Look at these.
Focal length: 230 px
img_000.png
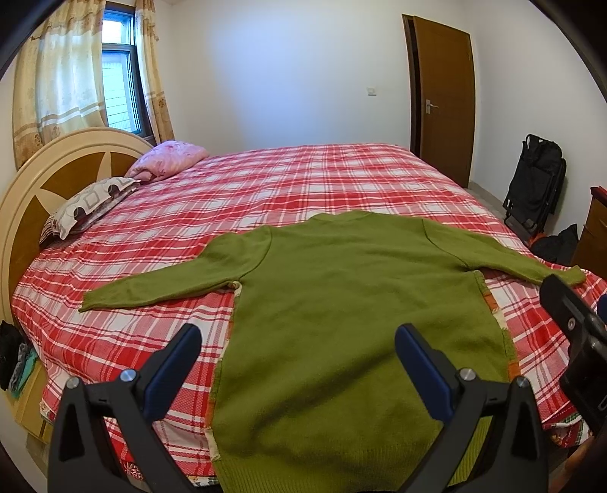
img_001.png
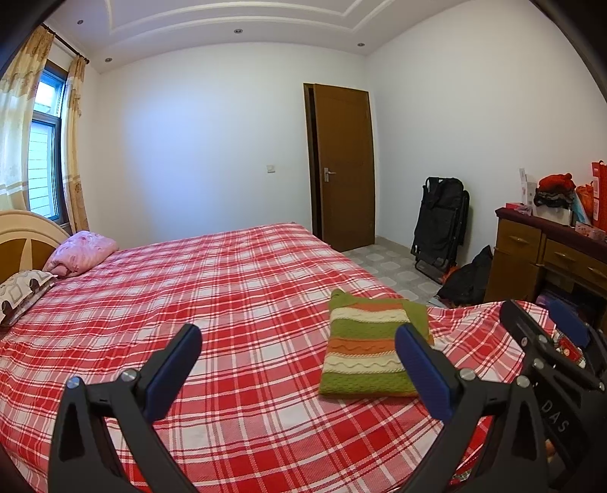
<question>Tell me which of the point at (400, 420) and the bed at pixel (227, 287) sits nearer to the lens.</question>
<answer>point at (400, 420)</answer>
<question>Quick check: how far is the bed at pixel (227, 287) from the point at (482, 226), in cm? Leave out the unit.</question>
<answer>193.0</answer>
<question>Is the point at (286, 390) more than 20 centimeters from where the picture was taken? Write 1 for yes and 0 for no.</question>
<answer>1</answer>
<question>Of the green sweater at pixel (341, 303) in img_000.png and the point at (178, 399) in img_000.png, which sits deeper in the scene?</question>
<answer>green sweater at pixel (341, 303) in img_000.png</answer>
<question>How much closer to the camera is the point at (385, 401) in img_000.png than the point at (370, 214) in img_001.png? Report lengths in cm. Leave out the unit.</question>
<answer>262.8</answer>
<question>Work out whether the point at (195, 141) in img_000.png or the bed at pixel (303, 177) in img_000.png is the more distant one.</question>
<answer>point at (195, 141) in img_000.png</answer>
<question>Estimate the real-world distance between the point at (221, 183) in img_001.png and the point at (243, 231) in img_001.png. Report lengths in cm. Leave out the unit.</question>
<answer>105.0</answer>
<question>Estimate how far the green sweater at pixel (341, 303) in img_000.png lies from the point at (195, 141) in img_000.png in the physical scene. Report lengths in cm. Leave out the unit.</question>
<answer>254.9</answer>
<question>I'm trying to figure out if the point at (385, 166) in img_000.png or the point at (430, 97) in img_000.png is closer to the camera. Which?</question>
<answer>point at (385, 166) in img_000.png</answer>
